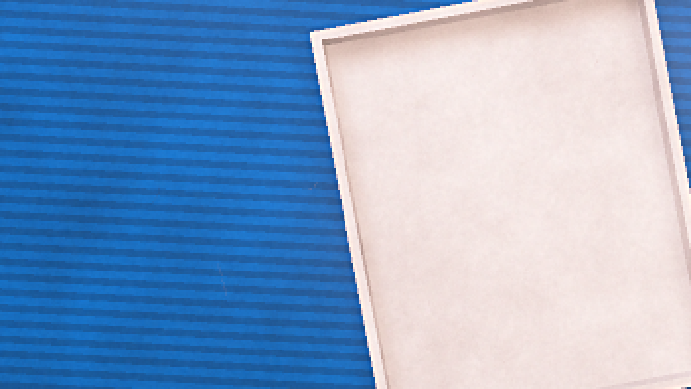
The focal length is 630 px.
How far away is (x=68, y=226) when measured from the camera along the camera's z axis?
38.9 cm

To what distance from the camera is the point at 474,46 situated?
0.351m

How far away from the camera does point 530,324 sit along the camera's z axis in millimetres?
336

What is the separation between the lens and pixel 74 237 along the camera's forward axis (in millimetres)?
388

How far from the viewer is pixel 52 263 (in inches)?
15.34

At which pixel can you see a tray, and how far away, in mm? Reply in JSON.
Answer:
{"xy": [518, 206], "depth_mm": 341}

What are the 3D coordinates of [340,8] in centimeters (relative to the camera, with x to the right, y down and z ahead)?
(0.0, -10.5, 36.9)

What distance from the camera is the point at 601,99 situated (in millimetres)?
337

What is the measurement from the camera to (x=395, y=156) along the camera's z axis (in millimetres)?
355

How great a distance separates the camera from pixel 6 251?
395mm
